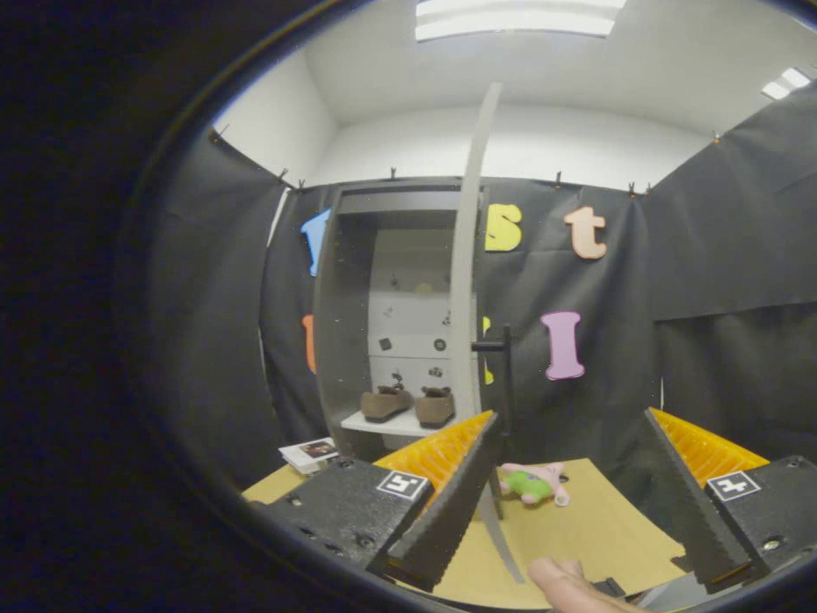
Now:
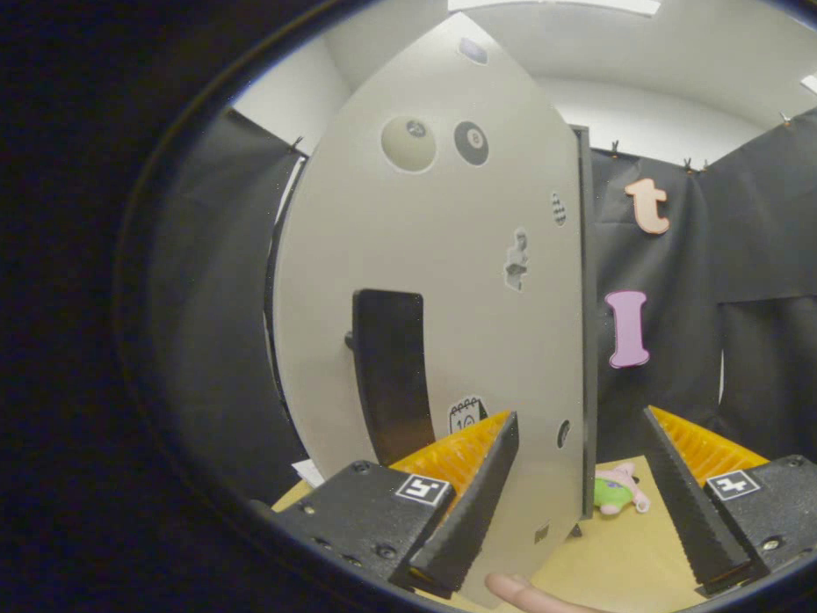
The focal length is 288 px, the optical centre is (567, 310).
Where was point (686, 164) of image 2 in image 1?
[630, 188]
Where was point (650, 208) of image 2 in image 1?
[587, 235]
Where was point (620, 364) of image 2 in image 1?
[556, 376]
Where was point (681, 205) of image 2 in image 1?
[620, 229]
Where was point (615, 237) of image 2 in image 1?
[553, 263]
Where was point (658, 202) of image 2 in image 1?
[596, 229]
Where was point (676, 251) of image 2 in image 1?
[613, 273]
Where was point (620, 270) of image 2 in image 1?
[557, 293]
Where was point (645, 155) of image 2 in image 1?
[588, 183]
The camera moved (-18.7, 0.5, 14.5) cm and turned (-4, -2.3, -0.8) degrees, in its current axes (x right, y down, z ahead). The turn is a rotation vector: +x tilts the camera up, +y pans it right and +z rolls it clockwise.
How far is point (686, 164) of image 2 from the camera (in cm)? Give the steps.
In image 1: (630, 188)
Lens distortion: too large to triangulate
Depth ≈ 113.9 cm
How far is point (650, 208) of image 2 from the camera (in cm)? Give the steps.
In image 1: (587, 235)
Lens distortion: too large to triangulate
Depth ≈ 106.6 cm
